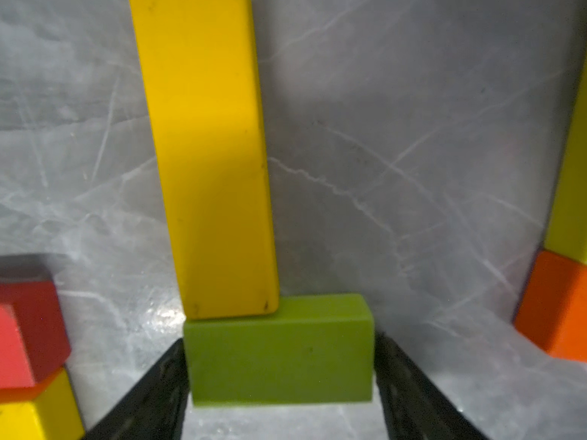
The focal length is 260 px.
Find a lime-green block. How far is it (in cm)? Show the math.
Pixel: (278, 352)
Edges: (185, 353), (374, 347)
Size in pixels = √((374 - 185)² + (353 - 347)²) = 189 px
True size ≈ 5.9 cm
Distance = focal length · true size / size in pixels = 260 · 5.9 / 189 = 8.1 cm
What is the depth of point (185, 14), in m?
0.063
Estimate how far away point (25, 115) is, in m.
0.082
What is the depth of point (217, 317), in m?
0.080
